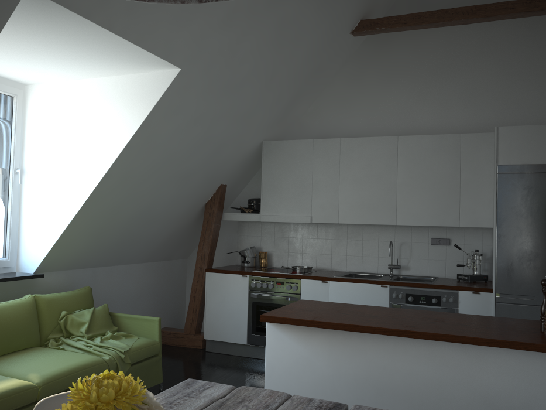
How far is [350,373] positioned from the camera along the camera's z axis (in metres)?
2.78

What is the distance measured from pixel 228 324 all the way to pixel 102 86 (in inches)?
110

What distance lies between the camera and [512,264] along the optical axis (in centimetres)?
454

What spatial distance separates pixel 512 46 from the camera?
5340 millimetres

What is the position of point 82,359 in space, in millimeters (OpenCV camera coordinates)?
(-1337, 1083, 3641)

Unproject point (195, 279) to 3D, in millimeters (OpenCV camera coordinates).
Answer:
(-889, 845, 5921)

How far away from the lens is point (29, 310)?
12.9 feet

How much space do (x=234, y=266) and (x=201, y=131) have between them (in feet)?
6.57

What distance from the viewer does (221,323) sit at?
563 centimetres

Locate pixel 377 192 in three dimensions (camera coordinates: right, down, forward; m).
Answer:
(1.07, -0.12, 5.33)

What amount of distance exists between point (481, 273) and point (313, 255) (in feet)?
5.92

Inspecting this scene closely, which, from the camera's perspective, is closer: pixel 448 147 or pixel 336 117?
pixel 448 147

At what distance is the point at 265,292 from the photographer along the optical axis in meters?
5.45

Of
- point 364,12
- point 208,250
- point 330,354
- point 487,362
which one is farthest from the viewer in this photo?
point 208,250

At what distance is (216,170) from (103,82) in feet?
5.45

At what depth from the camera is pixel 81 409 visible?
0.90 meters

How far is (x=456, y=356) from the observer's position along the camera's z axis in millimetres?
2585

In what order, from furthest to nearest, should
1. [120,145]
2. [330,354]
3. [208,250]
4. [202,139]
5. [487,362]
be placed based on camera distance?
[208,250] > [202,139] > [120,145] > [330,354] > [487,362]

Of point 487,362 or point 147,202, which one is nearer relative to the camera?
point 487,362

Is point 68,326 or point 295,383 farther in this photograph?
point 68,326

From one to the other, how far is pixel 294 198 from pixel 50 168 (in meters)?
2.50

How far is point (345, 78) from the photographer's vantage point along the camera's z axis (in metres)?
5.99

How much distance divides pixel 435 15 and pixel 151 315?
4.46 m
